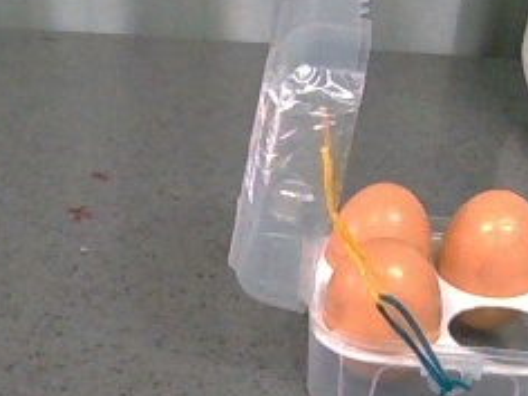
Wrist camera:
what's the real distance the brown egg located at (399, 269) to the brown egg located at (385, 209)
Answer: My estimate is 0.043 meters.
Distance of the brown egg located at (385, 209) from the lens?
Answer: 0.348 meters.
